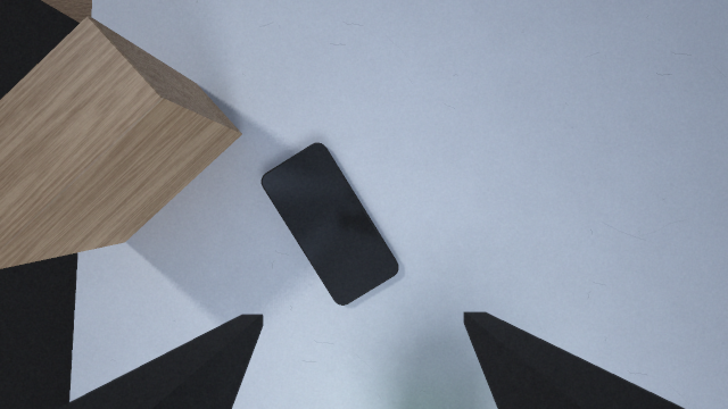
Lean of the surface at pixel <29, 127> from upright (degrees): 90
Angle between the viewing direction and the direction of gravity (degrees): 2
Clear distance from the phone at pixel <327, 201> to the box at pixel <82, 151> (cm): 4.4
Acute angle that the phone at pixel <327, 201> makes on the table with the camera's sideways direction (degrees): 58
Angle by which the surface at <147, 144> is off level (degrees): 90
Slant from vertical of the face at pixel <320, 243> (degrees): 90
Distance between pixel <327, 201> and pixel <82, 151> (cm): 17.5
